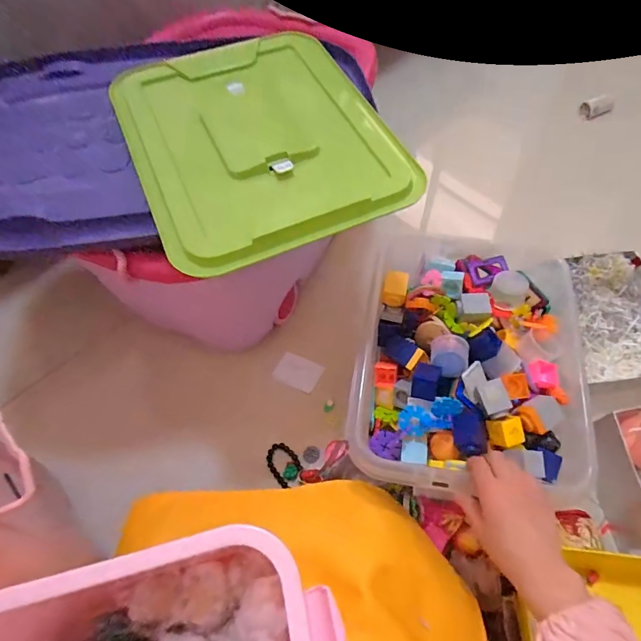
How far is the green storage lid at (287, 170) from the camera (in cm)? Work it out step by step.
Opposite edges: (163, 248), (413, 158)
True size ≈ 31.6 cm
Size in pixels = √((413 − 163)² + (248 − 158)²) = 266 px
Focal length ≈ 410 px
Distance = focal length × true size ÷ size in pixels = 410 × 31.6 ÷ 266 = 48.7 cm
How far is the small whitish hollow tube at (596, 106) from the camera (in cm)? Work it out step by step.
Opposite edges: (578, 113), (614, 101)
True size ≈ 9.9 cm
Size in pixels = √((614 − 578)² + (113 − 101)²) = 38 px
Distance = focal length × true size ÷ size in pixels = 410 × 9.9 ÷ 38 = 106.8 cm
